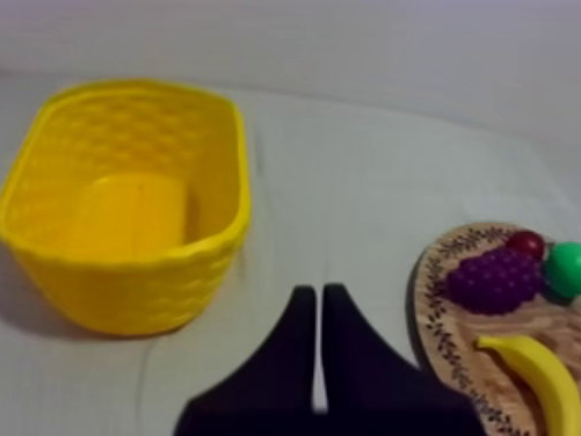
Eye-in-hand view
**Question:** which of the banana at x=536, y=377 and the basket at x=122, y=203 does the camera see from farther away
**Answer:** The basket.

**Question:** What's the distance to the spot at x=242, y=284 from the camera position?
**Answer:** ~425 mm.

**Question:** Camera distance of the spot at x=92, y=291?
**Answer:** ~291 mm.

